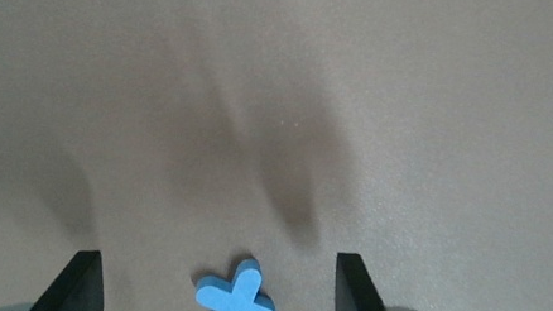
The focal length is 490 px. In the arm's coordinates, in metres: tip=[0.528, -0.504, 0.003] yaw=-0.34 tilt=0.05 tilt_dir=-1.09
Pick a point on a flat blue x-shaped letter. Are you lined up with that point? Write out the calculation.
Flat blue x-shaped letter: at (237, 301)
Spot straight below the gripper: (218, 283)
Gap right in the image ≈ 0.006 m
Gap up in the image ≈ -0.006 m
Image right, in the arm's axes = (cos(yaw), sin(yaw)) = (cos(-0.34), sin(-0.34)) = (0.943, -0.333)
Image up, in the arm's axes = (-sin(yaw), cos(yaw)) = (0.333, 0.943)
Move = gap right × image right + gap up × image up = 0.006 × (0.943, -0.333) + (-0.006) × (0.333, 0.943) = (0.004, -0.008) m
New position = tip + move = (0.528, -0.504) + (0.004, -0.008) = (0.532, -0.512) m
Distance to move = √(0.004² + (-0.008)²) = 0.009 m
Lined up (within 0.02 m)? 0.009 < 0.02, so yes
